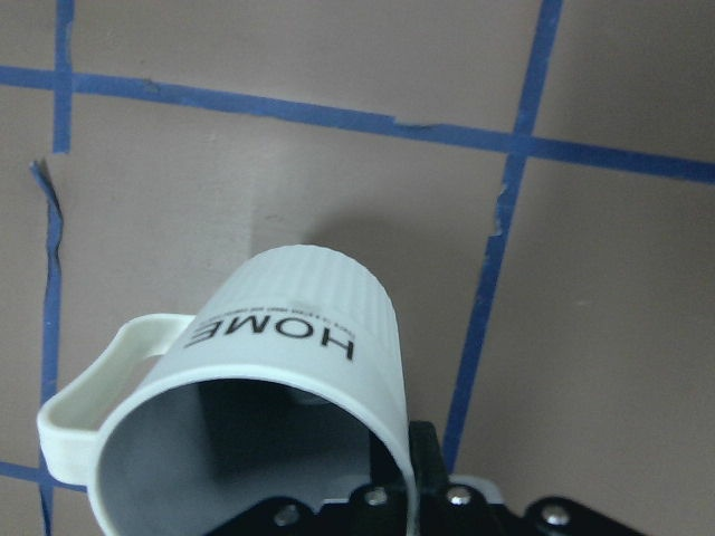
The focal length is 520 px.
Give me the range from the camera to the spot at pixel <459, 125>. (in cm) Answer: 26.8 cm
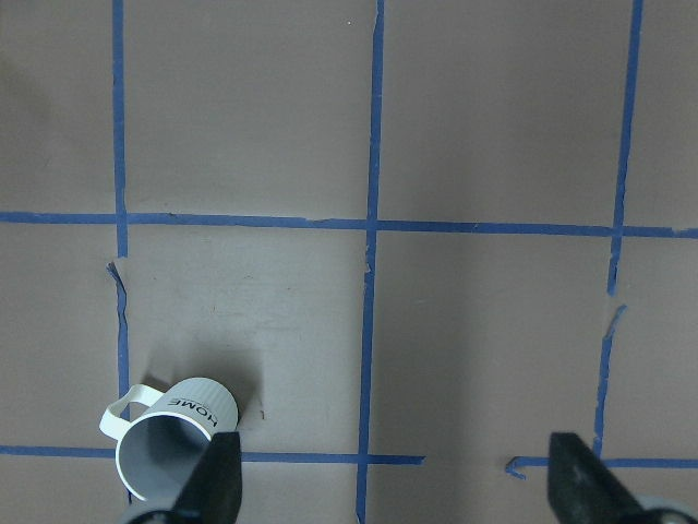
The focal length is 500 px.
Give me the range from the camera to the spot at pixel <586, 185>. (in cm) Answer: 48.8 cm
